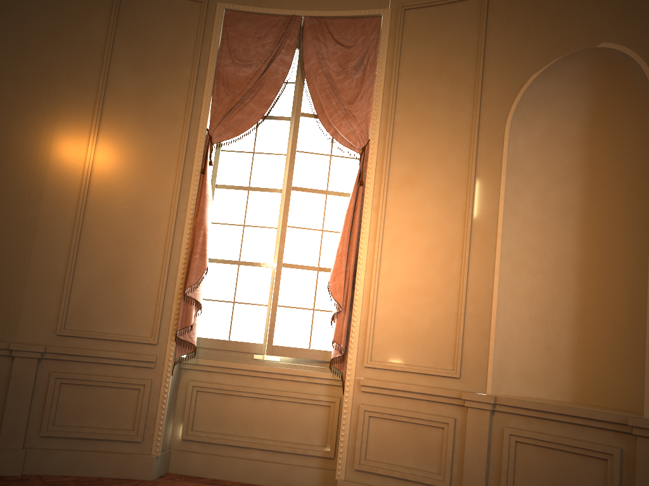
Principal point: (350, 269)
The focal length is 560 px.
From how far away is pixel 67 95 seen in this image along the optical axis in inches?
166

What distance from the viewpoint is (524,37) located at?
390 centimetres

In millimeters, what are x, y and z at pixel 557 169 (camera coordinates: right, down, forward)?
(1465, -702, 3978)

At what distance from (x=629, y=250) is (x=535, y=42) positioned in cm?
154

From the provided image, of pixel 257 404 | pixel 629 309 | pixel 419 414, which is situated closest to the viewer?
pixel 629 309

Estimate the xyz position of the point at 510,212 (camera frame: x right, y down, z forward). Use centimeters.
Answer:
(109, -39, 383)

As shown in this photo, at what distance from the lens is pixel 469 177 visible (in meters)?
3.92

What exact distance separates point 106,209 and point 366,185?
1968 mm

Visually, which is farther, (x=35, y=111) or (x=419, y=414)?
(x=35, y=111)

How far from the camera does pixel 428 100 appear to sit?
4.19 metres

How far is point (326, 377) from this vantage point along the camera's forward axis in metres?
4.30

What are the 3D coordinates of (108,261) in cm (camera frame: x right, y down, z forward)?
(-181, -5, 420)

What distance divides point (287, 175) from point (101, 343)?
1.91 metres

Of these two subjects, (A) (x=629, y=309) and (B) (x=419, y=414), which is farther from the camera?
(B) (x=419, y=414)

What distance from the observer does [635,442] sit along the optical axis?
3004 mm

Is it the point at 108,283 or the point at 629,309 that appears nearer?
the point at 629,309

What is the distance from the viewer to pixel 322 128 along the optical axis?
4.44m

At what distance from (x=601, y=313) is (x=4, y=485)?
4.02 metres

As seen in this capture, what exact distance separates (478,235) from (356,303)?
100cm

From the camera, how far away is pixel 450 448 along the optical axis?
3.66 meters

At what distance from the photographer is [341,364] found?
4190mm

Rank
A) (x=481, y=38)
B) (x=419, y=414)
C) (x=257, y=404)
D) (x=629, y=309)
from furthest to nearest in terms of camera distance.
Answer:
(x=257, y=404) > (x=481, y=38) > (x=419, y=414) > (x=629, y=309)

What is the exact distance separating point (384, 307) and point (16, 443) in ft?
8.88
